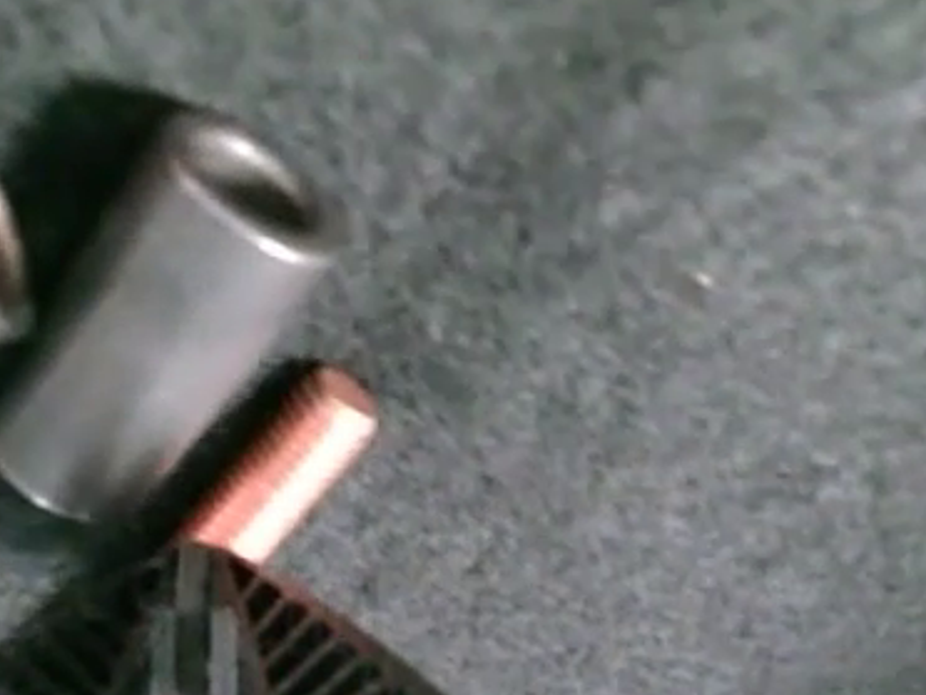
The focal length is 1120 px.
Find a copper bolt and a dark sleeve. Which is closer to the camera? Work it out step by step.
Copper bolt: pixel (287, 467), depth ≈ 11.3 cm
Dark sleeve: pixel (155, 322), depth ≈ 9.1 cm
Compare the depths: 9.1 < 11.3
Answer: dark sleeve
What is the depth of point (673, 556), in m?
0.131
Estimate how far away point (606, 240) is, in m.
0.101
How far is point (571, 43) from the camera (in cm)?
8.8
